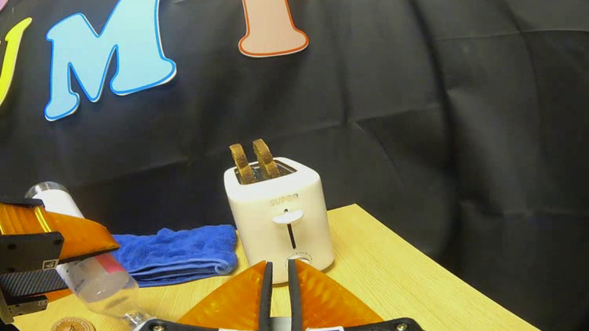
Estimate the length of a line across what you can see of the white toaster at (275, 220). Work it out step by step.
Physical span ≈ 11.7 cm
Endpoints: (238, 229), (326, 209)
Span in pixels = sqrt((326 - 238)^2 + (229 - 209)^2) = 90 px
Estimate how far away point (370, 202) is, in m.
0.569
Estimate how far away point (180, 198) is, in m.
0.506
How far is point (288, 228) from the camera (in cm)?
29.6
